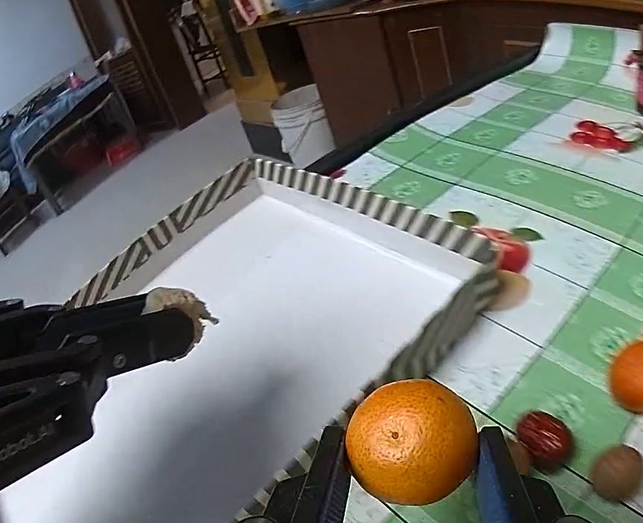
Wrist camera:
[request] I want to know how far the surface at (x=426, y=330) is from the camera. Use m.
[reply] 0.195 m
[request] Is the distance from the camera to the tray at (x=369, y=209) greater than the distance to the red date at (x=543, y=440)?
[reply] Yes
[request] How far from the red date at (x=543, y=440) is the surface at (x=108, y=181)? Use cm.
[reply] 368.6 cm
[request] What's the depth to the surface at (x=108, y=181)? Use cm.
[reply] 330.8 cm
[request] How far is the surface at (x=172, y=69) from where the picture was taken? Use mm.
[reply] 3410 mm
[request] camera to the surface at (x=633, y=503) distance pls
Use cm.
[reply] 13.1 cm
